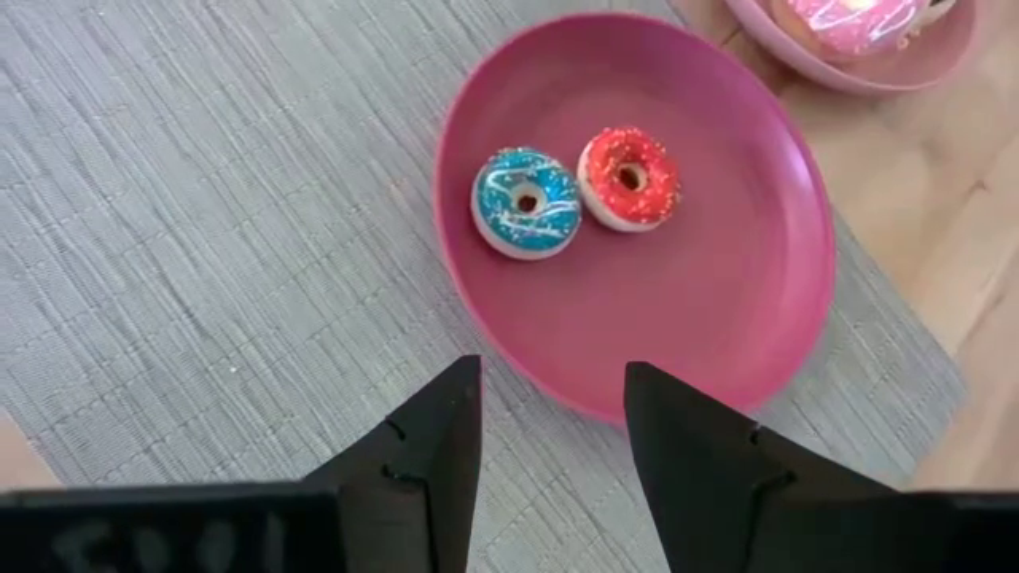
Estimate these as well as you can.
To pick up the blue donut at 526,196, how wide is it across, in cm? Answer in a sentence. The real width of the blue donut at 526,196 is roughly 4.7 cm.
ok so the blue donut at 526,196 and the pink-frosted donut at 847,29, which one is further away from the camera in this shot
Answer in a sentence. Of the two, the blue donut at 526,196 and the pink-frosted donut at 847,29, the farther is the pink-frosted donut.
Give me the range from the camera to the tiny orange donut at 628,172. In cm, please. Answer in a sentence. The tiny orange donut at 628,172 sits 24.4 cm from the camera.
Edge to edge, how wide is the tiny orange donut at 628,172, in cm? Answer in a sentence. In reality, the tiny orange donut at 628,172 is 4.8 cm wide.
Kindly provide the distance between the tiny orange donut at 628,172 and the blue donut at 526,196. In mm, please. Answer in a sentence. The segment joining the tiny orange donut at 628,172 and the blue donut at 526,196 has a length of 52 mm.
